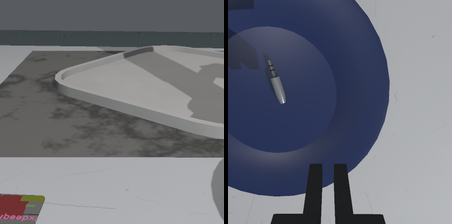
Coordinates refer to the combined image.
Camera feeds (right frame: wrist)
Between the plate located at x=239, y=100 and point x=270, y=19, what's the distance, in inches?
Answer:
Estimated: 2.7in.
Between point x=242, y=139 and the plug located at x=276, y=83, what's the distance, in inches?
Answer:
Estimated: 2.5in.
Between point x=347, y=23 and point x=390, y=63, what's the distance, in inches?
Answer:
Estimated: 2.0in.
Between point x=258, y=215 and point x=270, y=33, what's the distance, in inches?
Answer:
Estimated: 7.3in.
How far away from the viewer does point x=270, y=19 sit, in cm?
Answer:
Around 13.7cm.
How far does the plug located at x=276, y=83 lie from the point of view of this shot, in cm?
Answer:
14.6cm.
